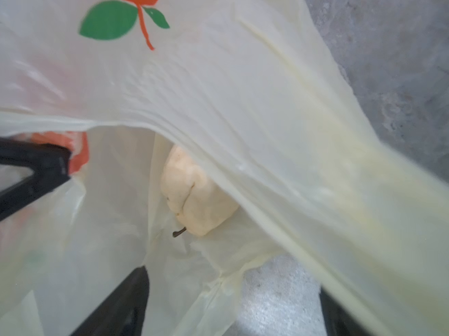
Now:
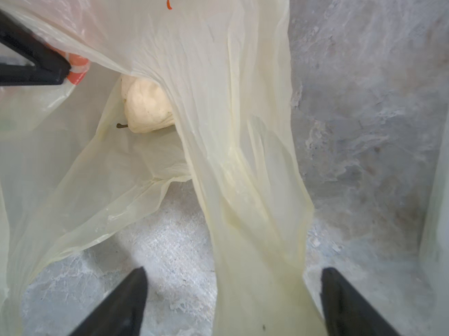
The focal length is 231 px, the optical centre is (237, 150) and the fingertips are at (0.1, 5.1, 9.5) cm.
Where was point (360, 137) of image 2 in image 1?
out of view
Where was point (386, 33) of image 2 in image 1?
out of view
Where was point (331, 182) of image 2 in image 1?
[447, 156]
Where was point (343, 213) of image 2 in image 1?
out of view
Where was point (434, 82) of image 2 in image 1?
out of view
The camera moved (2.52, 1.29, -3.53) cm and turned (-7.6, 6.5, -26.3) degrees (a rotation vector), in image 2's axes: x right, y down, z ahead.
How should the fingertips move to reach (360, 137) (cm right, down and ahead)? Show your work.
In image 1: out of view, so can't triangulate
Depth by eye ≈ 20.1 cm
Right of the camera = (x - centre x) × depth / focal length = (360 - 237) × 20.1 / 231 = 10.7 cm
Down from the camera = (y - centre y) × depth / focal length = (137 - 150) × 20.1 / 231 = -1.1 cm
Offset = (right, down, depth) - fingertips = (10.7, -1.1, 20.1) - (0.1, 5.1, 9.5) = (10.6, -6.2, 10.6) cm
Between the fingers? no
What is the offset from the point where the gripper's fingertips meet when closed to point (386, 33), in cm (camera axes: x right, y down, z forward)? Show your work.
In image 1: out of view, so can't triangulate
Depth by eye ≈ 20.9 cm
Right of the camera ≈ 13.6 cm
Down from the camera ≈ -9.9 cm
Offset = (right, down, depth) - fingertips = (13.6, -9.9, 20.9) - (0.1, 5.1, 9.5) = (13.5, -15.0, 11.4) cm
Between the fingers? no
